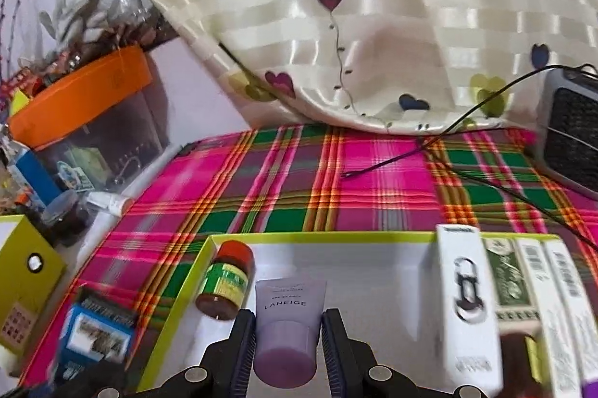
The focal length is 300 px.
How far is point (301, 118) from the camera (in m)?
0.418
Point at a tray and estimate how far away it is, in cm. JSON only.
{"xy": [375, 274], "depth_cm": 20.9}
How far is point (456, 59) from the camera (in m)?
0.292
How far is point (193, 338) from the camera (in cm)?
20.0
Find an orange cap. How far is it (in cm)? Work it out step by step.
Pixel: (236, 250)
Edge pixels: (220, 247), (253, 261)
Apparent size = sqrt((253 - 220)^2 + (261 - 247)^2) = 36 px
Actual size ≈ 2.7 cm
Depth = focal length * actual size / apparent size = 300 * 2.7 / 36 = 22.5 cm
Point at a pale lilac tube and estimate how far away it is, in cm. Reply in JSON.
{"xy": [289, 304], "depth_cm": 11.9}
